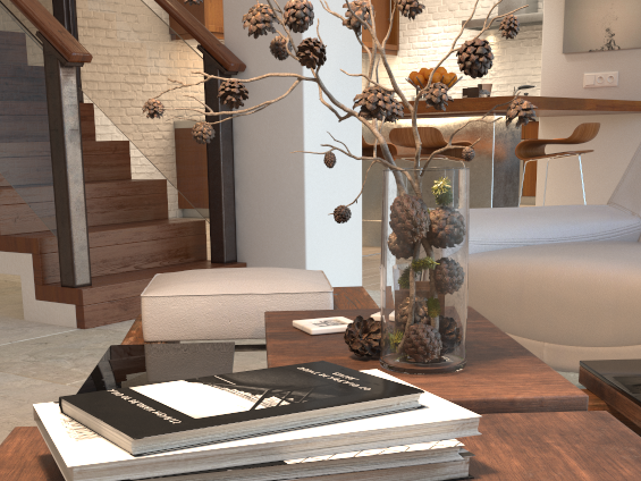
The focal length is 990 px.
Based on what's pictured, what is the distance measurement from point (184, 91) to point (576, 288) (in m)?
2.90

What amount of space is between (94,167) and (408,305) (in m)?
3.76

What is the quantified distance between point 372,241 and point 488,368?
211 inches

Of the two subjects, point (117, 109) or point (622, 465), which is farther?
point (117, 109)

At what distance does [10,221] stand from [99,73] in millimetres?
1163

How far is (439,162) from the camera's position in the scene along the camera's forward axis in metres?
6.41

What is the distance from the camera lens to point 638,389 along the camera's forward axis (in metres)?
1.43

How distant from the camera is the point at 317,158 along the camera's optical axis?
14.7 ft

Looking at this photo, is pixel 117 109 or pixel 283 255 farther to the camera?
pixel 117 109

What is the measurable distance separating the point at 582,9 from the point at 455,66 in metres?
3.79

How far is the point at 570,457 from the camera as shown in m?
0.99

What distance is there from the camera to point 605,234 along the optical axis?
2.79 m

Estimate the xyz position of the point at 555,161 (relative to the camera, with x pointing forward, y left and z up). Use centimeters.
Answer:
(818, -187, 61)

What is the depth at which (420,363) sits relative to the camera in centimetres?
134

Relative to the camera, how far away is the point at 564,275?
224cm

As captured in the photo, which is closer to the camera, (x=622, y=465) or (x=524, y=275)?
(x=622, y=465)

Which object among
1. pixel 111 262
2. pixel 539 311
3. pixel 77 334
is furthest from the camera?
pixel 111 262

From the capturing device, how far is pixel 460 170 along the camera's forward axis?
4.39ft

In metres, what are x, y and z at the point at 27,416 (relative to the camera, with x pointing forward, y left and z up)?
(2.59, 0.79, -0.47)

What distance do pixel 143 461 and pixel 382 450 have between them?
221mm

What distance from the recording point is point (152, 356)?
1.84 metres

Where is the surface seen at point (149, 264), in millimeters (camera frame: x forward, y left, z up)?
(4494, 778, -111)

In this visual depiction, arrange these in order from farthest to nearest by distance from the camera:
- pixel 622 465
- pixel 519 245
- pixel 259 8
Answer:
1. pixel 519 245
2. pixel 259 8
3. pixel 622 465
